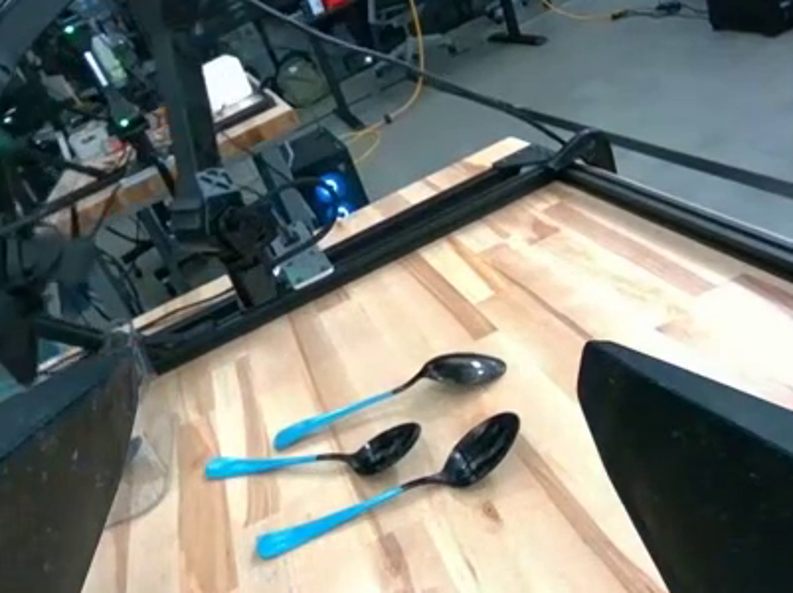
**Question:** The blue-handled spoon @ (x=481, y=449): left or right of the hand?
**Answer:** right

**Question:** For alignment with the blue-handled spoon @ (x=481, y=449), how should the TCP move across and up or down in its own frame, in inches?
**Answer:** You'd move 4.1 inches to the right and 8.1 inches down.

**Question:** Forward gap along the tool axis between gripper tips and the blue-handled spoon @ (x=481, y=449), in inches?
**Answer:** Something like 10.6 inches.

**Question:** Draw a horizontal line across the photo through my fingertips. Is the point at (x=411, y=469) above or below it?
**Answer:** The point at (x=411, y=469) appears below the fingertips in the photo.

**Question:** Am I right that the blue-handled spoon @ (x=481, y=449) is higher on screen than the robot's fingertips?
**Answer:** No.

